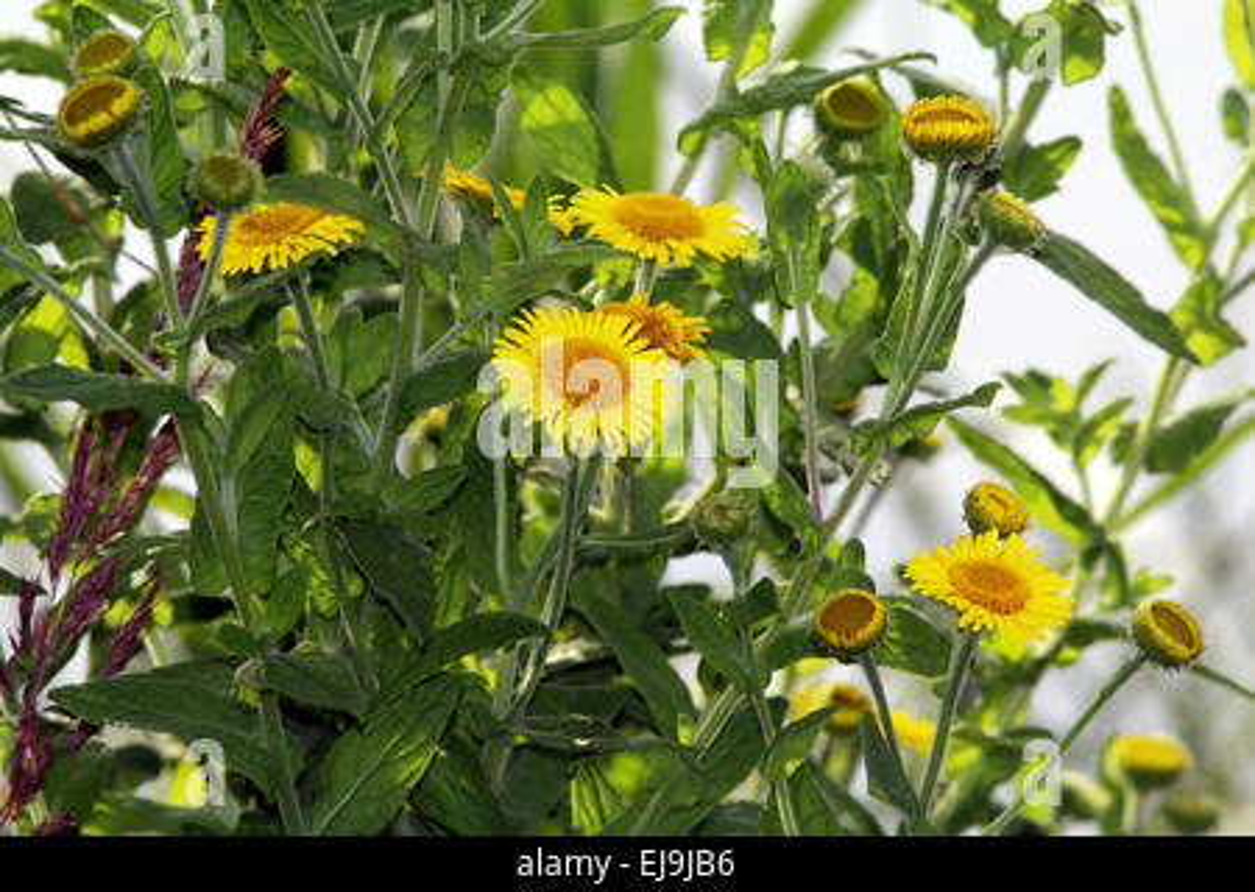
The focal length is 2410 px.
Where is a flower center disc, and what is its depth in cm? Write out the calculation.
Position in the image: (659, 216)
Edges: (614, 210), (704, 227)
Apparent size = √((704 − 614)² + (227 − 210)²) = 92 px
Physical size ≈ 1.4 cm
Distance = focal length × physical size / apparent size = 2410 × 1.4 / 92 = 36.7 cm
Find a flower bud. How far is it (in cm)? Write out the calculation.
Position in the image: (99, 110)
Edges: (62, 129), (138, 87)
Apparent size = √((138 − 62)² + (129 − 87)²) = 87 px
Physical size ≈ 1.2 cm
Distance = focal length × physical size / apparent size = 2410 × 1.2 / 87 = 33.2 cm
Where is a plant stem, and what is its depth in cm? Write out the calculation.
Position in the image: (327, 486)
Edges: (299, 280), (366, 698)
Apparent size = √((366 − 299)² + (698 − 280)²) = 423 px
Physical size ≈ 6.3 cm
Distance = focal length × physical size / apparent size = 2410 × 6.3 / 423 = 35.9 cm
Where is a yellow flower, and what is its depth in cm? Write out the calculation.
Position in the image: (584, 377)
Edges: (497, 341), (665, 411)
Apparent size = √((665 − 497)² + (411 − 341)²) = 182 px
Physical size ≈ 2.5 cm
Distance = focal length × physical size / apparent size = 2410 × 2.5 / 182 = 33.1 cm
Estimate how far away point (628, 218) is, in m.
0.365
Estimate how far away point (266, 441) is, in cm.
35.2
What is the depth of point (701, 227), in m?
0.369
